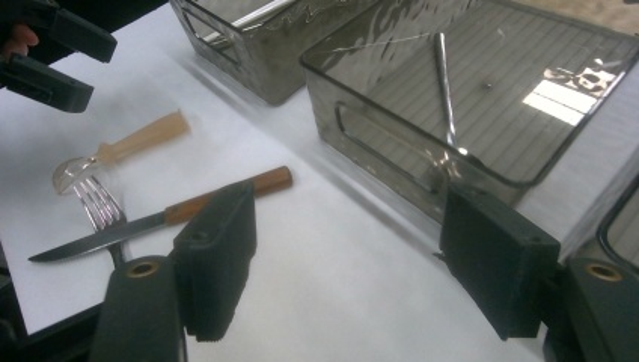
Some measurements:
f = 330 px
* **real distance the point at (x=597, y=134) to the point at (x=259, y=33):** 25.8 cm
* **the point at (x=143, y=88) depth value:** 34.4 cm
* **lens-to-point at (x=259, y=33) distance:** 24.1 cm
* **distance from the point at (x=591, y=201) to the point at (x=130, y=91):** 41.3 cm
* **3D dist the point at (x=171, y=49) to the point at (x=276, y=269):** 30.0 cm
* **range to the point at (x=591, y=201):** 21.2 cm
* **camera proximity the point at (x=276, y=269) vs the point at (x=130, y=91):** the point at (x=276, y=269)
